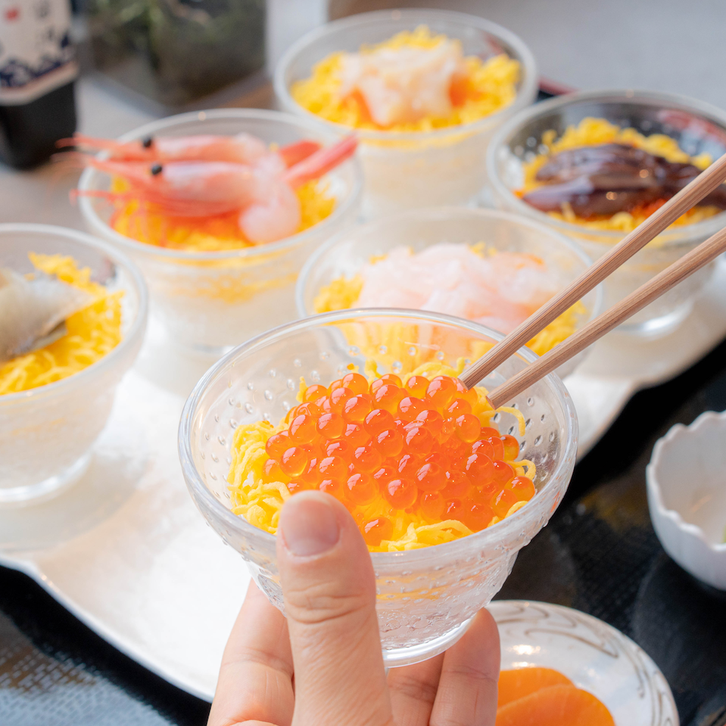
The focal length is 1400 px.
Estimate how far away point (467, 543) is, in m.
0.289
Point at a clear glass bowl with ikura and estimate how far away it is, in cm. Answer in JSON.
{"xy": [383, 461], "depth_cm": 30.0}
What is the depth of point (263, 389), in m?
0.342
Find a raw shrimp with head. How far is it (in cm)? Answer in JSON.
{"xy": [227, 188], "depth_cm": 45.2}
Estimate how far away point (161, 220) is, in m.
0.455
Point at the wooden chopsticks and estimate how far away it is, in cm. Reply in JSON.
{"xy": [686, 199], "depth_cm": 32.7}
